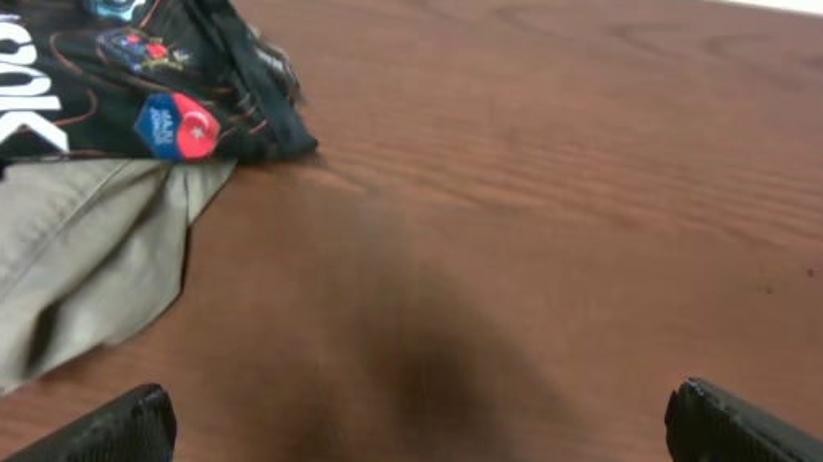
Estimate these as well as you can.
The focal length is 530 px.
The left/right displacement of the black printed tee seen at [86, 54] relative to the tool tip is 6 in to the left.
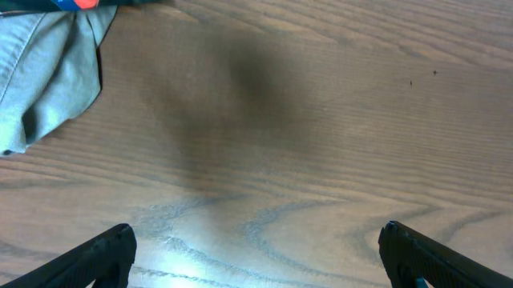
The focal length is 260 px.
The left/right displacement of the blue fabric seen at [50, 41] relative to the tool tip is 7 in to the left.
